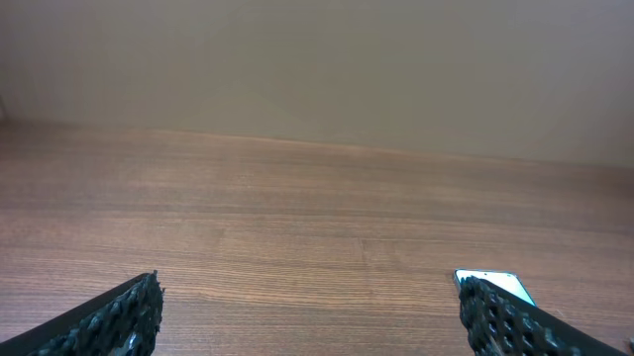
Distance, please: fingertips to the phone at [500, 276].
about 32.9 centimeters
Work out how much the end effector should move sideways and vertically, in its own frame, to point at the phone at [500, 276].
right: 20.0 centimeters; down: 17.6 centimeters
